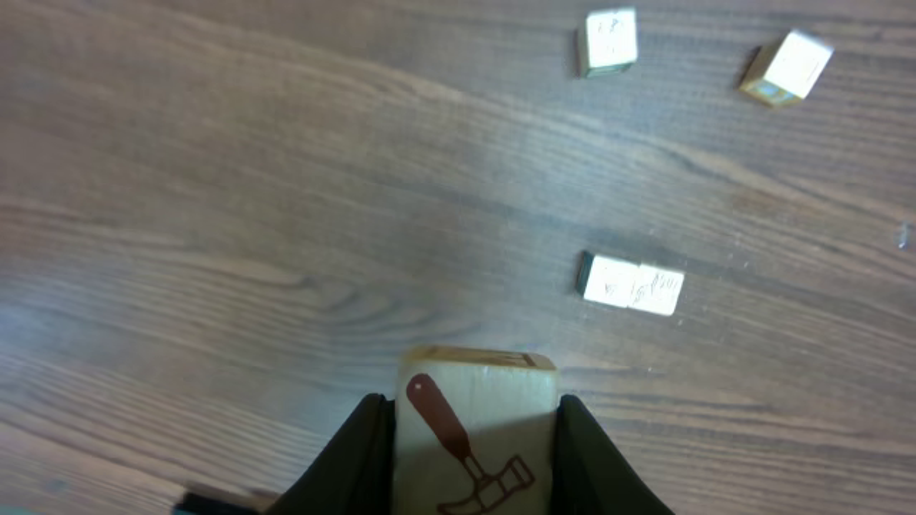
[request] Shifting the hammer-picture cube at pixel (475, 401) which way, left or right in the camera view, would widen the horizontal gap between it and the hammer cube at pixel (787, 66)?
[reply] left
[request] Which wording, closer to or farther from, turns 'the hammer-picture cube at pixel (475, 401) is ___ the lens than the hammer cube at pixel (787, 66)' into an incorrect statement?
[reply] farther from
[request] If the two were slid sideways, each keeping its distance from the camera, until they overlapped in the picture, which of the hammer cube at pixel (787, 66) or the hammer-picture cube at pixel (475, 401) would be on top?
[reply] the hammer-picture cube
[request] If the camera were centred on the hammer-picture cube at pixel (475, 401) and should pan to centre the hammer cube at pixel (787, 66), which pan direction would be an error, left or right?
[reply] left
